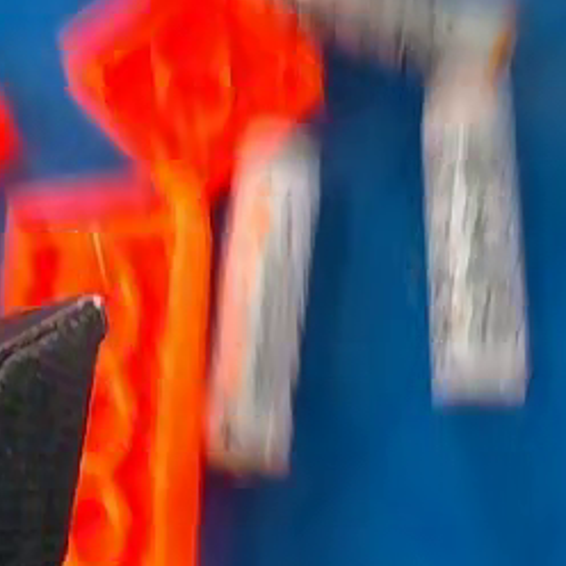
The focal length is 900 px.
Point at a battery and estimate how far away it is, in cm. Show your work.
Location: (275, 190)
Edge pixels: (242, 474), (282, 124)
Size in the image = sqrt((282 - 242)^2 + (474 - 124)^2) = 352 px
Physical size ≈ 5.8 cm
Depth = focal length * physical size / size in the image = 900 * 5.8 / 352 = 14.8 cm
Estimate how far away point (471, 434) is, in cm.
14.3
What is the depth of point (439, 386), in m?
0.144
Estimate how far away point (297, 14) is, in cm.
15.9
